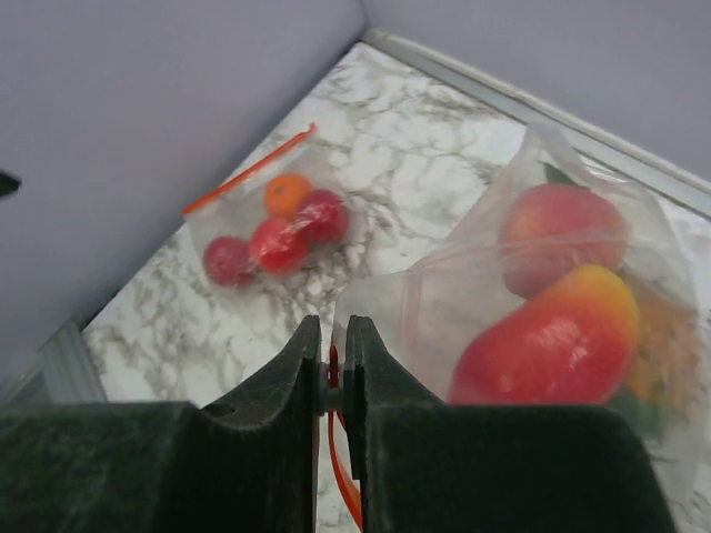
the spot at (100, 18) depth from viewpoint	541 mm
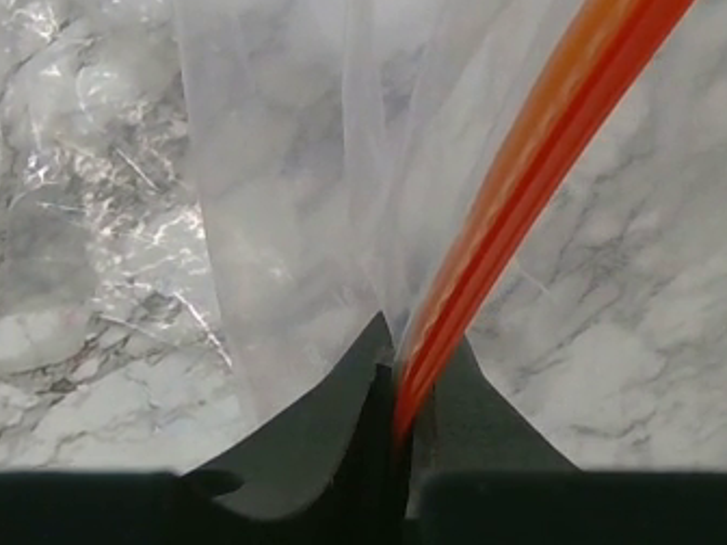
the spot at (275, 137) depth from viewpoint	271 mm
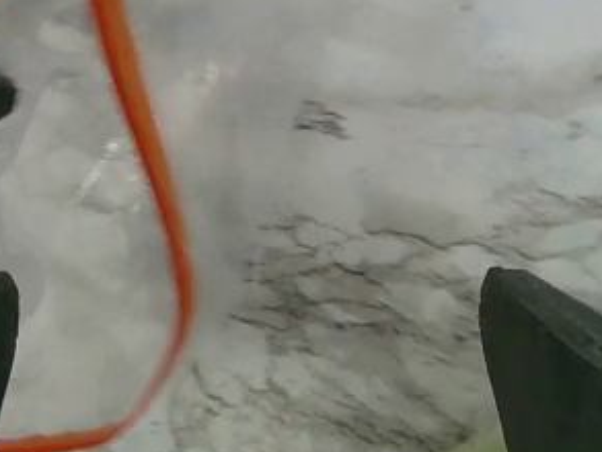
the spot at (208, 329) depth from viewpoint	401 mm
